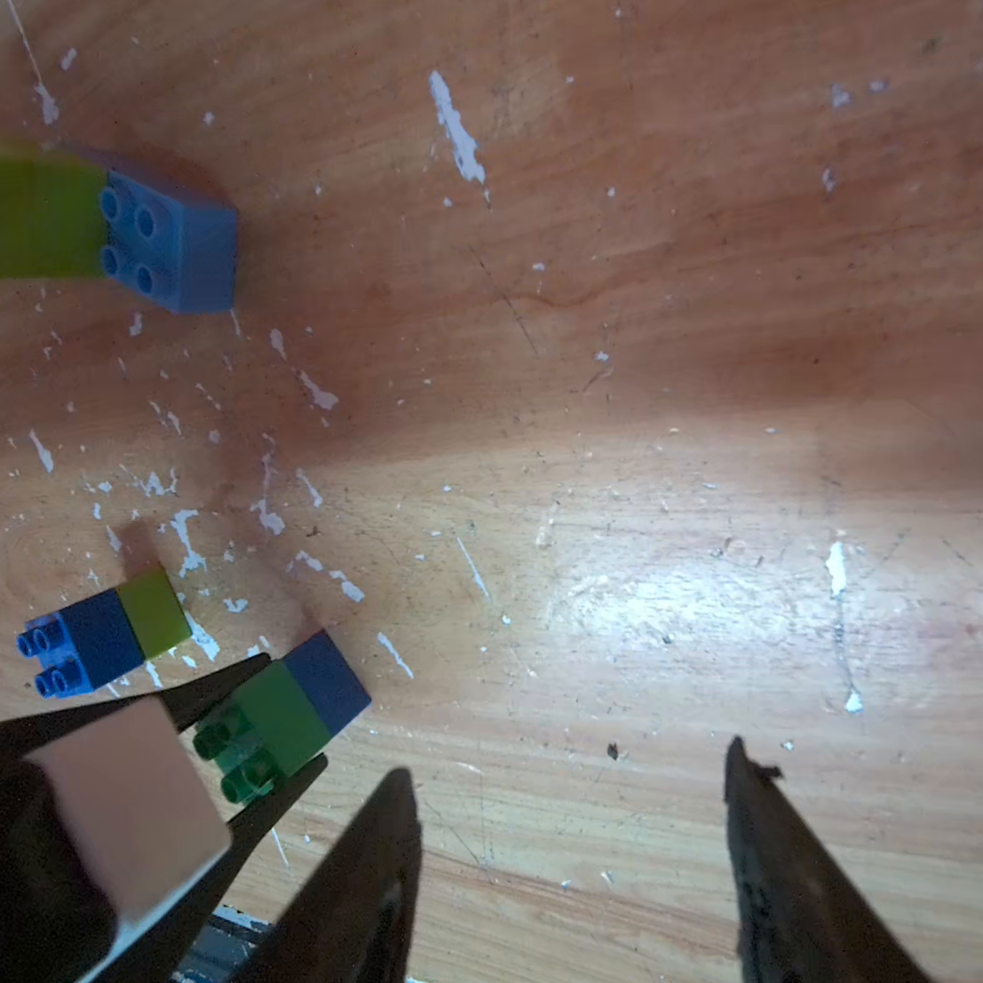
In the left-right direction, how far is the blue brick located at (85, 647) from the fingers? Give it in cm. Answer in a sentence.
Laterally, the blue brick located at (85, 647) lies away from the gripper tips by 20.2 centimetres left.
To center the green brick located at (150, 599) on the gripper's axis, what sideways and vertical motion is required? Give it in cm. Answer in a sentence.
The sideways and vertical offset from the gripper's axis to the green brick located at (150, 599) is 19.4 centimetres left and 8.7 centimetres down.
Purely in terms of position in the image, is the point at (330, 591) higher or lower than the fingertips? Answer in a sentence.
In the image, the point at (330, 591) appears higher than the fingertips.
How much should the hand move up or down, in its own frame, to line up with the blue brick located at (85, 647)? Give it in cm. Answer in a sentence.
In the gripper frame, the vertical correction needed to align with the blue brick located at (85, 647) is 8.7 centimetres down.
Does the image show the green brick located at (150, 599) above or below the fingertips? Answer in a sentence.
The green brick located at (150, 599) appears above the fingertips in the image.
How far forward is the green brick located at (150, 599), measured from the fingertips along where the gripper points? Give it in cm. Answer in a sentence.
Only counting the approach direction, the green brick located at (150, 599) is forward of the fingertip plane by 15.2 centimetres.
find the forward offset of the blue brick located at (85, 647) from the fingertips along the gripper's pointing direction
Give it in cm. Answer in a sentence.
The forward distance from the fingertips along the tool axis to the blue brick located at (85, 647) is 12.3 centimetres.
